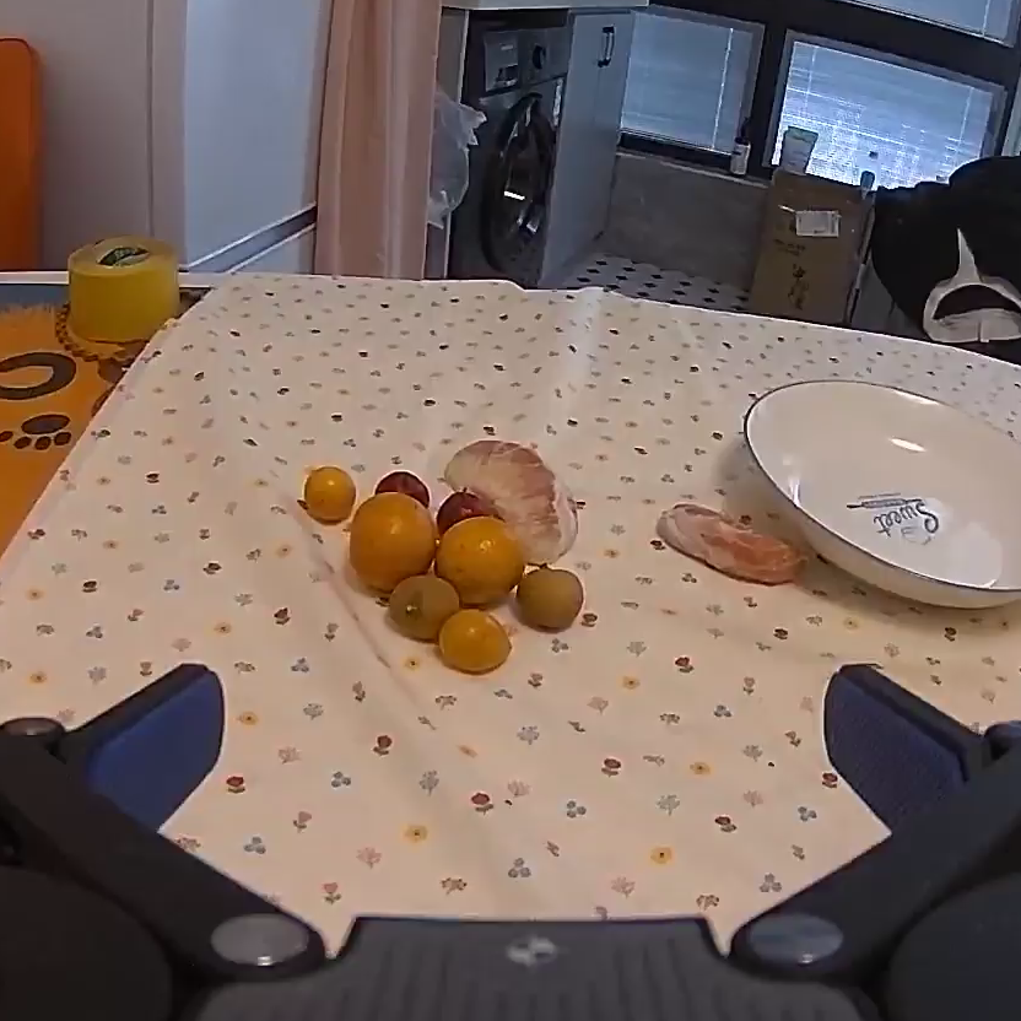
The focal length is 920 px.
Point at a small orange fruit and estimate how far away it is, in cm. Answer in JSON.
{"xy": [390, 541], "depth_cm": 37.7}
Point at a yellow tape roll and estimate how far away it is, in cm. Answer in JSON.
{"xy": [118, 280], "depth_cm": 55.5}
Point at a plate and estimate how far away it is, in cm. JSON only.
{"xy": [916, 496], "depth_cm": 50.8}
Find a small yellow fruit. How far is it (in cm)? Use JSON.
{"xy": [473, 641], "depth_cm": 35.3}
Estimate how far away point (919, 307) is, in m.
1.332
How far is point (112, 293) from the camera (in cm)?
55.7
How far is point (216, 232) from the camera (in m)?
1.120
